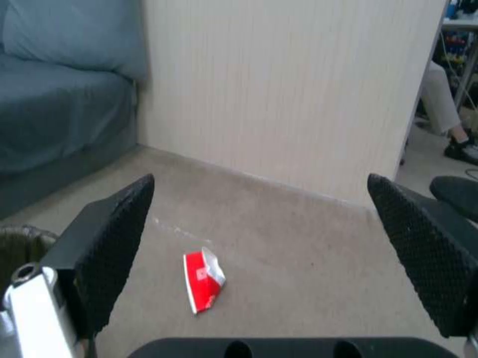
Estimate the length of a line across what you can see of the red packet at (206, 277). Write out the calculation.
Physical size ≈ 9.7 cm
Endpoints: (186, 285), (222, 271)
Size in the image = √((222 - 186)² + (285 - 271)²) = 39 px
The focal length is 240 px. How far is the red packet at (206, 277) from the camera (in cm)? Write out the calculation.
Depth = focal length · physical size / size in the image = 240 · 9.7 / 39 = 59.7 cm
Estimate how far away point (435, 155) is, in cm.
174.9
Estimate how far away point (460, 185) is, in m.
1.26
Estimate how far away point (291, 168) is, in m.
1.11
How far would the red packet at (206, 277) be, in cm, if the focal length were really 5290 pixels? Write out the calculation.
Depth = focal length · physical size / size in the image = 5290 · 9.7 / 39 = 1315.7 cm
